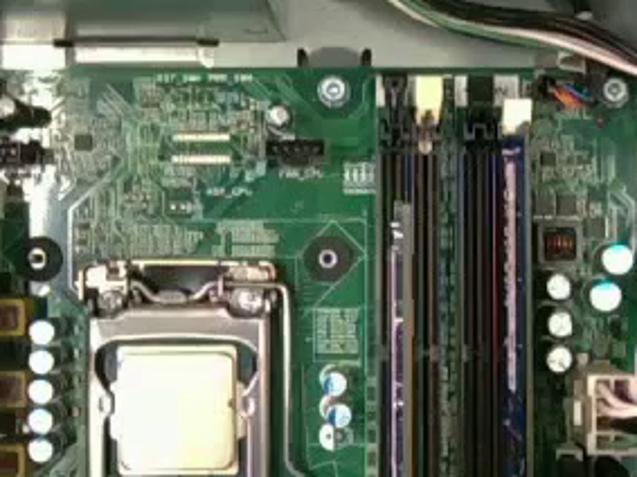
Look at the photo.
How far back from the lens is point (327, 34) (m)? Approx. 0.24 meters
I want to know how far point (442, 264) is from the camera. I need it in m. Approx. 0.22 meters
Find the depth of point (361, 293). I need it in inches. Approx. 9 inches
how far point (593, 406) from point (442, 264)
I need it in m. Approx. 0.05 meters
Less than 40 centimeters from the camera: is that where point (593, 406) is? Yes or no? Yes
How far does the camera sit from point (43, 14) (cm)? Approx. 21 centimeters
